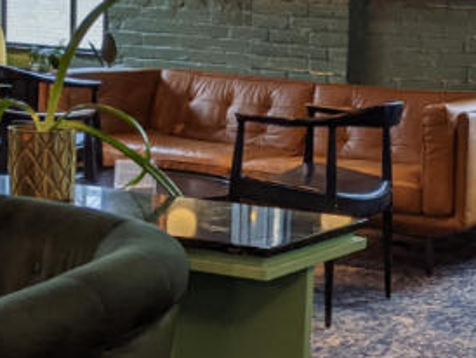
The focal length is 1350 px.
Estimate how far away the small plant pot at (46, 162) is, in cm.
272.9
